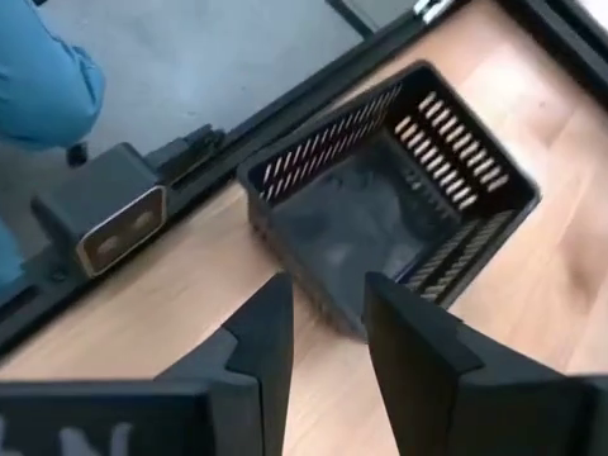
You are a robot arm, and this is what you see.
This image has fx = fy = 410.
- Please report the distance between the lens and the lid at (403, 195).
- I can't tell, because I don't see any lid.
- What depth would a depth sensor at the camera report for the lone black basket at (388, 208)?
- 27.2 cm.
